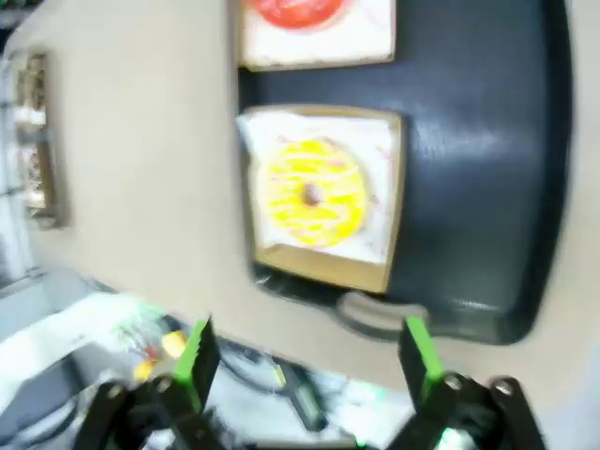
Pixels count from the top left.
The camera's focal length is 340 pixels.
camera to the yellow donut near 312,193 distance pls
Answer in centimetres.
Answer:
Estimated at 28.0 centimetres.
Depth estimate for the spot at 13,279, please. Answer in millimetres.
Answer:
I'd estimate 2719 millimetres.
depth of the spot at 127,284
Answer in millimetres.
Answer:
About 535 millimetres.
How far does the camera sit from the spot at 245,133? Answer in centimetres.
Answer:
It's about 29.2 centimetres away.
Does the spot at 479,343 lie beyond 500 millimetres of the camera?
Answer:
no
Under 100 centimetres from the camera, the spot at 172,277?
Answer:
yes
